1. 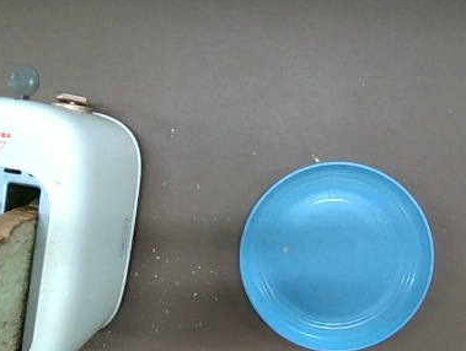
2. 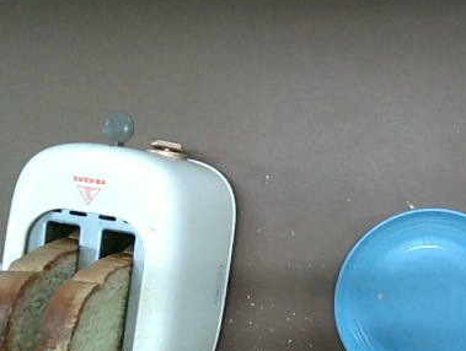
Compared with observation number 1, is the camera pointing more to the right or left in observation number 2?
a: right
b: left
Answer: b
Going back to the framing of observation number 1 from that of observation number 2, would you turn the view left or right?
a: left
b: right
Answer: b
